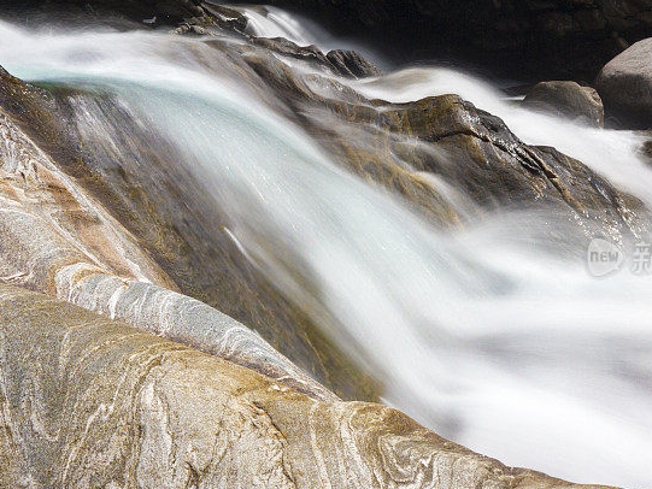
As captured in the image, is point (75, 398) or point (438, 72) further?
point (438, 72)

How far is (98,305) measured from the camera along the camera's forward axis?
97.8 inches

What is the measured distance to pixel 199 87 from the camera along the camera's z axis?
6536 mm

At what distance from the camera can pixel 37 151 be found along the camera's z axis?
12.6 ft

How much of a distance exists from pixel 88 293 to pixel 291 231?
7.72ft

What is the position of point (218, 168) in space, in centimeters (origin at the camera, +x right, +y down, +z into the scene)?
(-74, -53, 490)

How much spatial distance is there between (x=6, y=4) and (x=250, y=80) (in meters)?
5.10

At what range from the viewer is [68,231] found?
10.5 feet

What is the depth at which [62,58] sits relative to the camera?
25.9 feet

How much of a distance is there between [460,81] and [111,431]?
12143 mm

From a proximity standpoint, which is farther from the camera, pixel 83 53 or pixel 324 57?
pixel 324 57

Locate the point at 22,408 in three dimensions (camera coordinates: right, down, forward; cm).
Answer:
(-78, 42, 184)

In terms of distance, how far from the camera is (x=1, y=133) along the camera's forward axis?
3613 millimetres

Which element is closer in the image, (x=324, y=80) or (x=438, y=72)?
(x=324, y=80)

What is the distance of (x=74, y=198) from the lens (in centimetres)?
353

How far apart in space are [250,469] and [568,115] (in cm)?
1005

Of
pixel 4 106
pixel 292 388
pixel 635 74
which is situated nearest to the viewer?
pixel 292 388

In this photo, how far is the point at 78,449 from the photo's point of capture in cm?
176

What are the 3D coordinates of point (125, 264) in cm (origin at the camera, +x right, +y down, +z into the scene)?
(-91, 9, 327)

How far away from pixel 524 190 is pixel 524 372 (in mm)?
2553

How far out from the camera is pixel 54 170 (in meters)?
3.77

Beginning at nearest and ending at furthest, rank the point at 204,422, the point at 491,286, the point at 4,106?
the point at 204,422
the point at 4,106
the point at 491,286

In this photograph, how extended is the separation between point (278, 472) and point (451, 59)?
50.2ft
